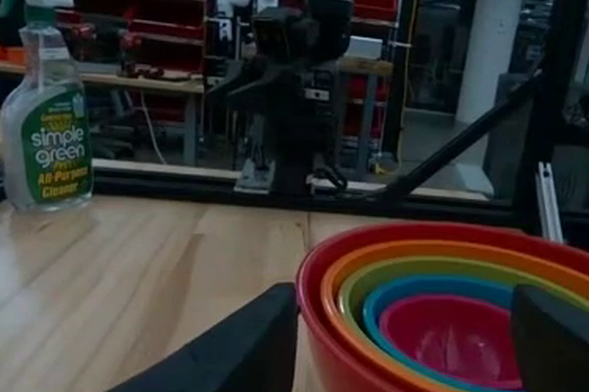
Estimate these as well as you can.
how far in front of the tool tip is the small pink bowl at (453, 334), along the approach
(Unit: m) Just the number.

0.224

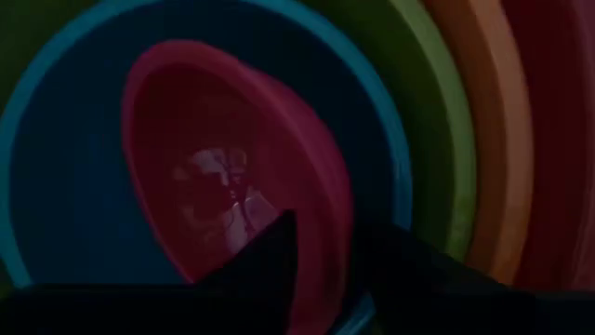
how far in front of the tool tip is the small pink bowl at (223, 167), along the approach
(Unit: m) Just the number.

0.019

